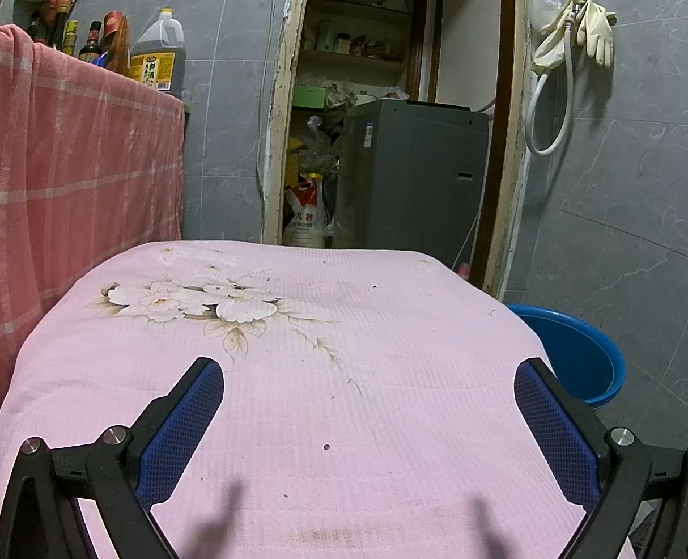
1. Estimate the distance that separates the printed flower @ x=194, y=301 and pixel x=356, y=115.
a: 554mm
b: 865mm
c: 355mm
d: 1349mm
d
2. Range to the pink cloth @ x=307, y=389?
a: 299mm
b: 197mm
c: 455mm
b
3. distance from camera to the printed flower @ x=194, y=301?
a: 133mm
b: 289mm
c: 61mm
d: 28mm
b
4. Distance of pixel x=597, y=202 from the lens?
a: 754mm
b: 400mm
a
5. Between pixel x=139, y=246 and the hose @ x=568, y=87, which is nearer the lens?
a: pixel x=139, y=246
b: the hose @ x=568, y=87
a
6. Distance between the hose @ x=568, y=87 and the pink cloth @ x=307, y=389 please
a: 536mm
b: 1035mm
b
